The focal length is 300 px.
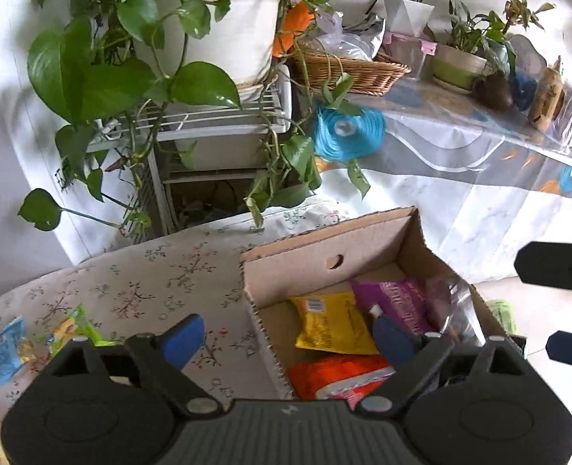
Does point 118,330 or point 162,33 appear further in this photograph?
point 118,330

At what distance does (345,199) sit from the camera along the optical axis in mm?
453

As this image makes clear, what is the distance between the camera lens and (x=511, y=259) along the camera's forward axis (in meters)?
0.584

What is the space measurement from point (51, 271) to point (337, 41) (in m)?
0.519

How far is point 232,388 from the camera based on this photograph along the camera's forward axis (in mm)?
225

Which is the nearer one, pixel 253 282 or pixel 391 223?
pixel 253 282

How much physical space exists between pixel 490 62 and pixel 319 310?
64.9 centimetres

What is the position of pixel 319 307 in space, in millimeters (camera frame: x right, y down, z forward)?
(29, 64, 247)

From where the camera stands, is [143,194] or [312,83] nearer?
[312,83]

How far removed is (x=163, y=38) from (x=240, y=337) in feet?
0.907

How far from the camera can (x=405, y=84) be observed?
1.641ft

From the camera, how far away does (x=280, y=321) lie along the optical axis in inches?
10.27

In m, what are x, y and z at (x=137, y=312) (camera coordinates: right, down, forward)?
(-0.160, 0.084, 0.282)

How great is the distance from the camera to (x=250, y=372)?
0.782ft

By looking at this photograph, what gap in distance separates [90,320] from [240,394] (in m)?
0.192

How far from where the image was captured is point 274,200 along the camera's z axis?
1.176 ft

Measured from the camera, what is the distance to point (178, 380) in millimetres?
67

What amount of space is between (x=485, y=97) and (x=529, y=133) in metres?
0.130

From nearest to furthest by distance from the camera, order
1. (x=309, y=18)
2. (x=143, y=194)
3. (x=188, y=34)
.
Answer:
1. (x=188, y=34)
2. (x=309, y=18)
3. (x=143, y=194)

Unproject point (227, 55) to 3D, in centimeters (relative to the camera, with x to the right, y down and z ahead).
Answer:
(-5.9, -17.9, 25.5)

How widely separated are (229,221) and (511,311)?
19.59 inches

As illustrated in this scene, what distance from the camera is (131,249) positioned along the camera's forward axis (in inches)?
13.95

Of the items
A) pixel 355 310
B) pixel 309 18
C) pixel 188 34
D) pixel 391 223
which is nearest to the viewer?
pixel 188 34
